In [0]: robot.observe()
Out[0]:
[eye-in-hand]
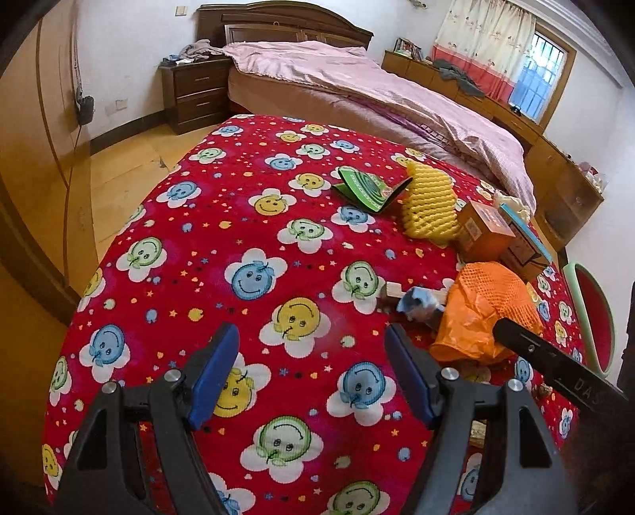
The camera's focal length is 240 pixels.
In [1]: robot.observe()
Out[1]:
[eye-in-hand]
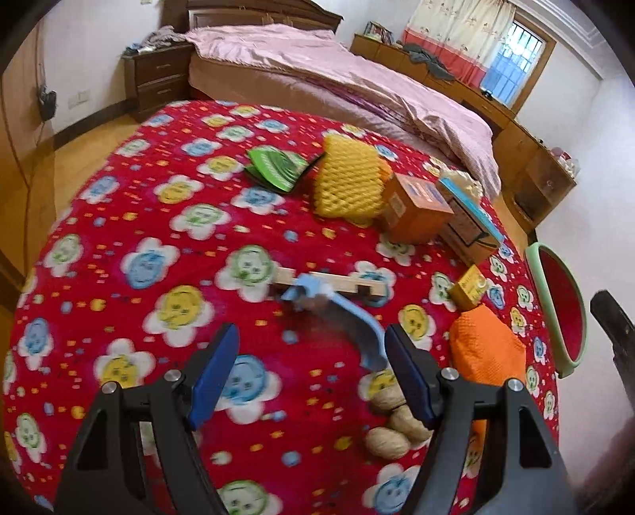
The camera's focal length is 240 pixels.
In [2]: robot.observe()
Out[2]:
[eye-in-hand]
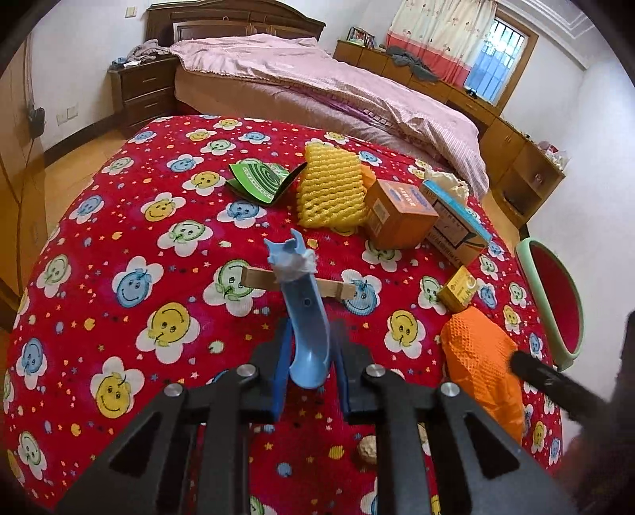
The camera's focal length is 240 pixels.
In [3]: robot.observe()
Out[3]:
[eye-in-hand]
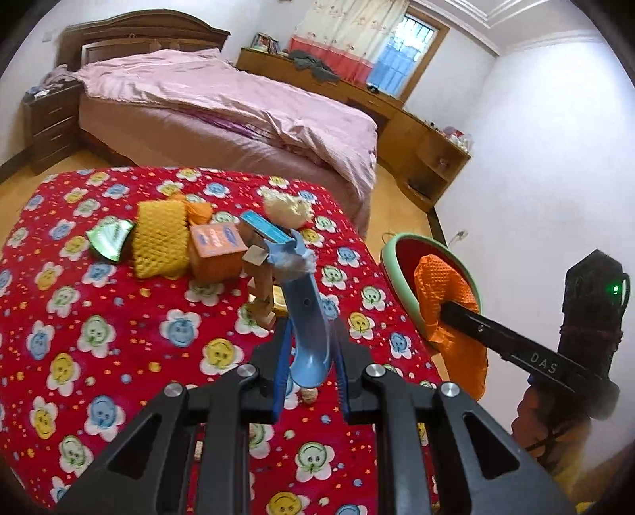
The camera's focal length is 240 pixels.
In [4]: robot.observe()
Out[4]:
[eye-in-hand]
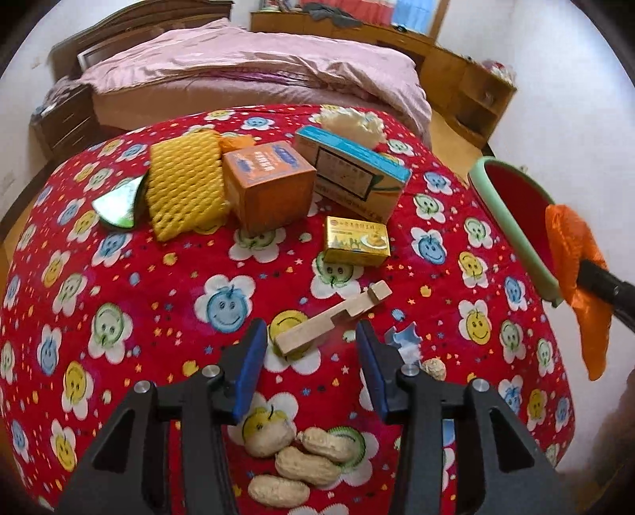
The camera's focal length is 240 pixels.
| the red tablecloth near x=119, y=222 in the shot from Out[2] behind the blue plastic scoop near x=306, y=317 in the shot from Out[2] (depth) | 1.5 inches. |
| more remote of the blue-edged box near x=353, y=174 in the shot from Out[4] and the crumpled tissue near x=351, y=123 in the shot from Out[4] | The crumpled tissue. |
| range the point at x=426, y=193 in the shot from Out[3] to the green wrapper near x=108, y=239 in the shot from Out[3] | 111.4 inches. |
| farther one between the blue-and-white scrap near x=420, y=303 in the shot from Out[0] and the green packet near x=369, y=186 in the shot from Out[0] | The green packet. |
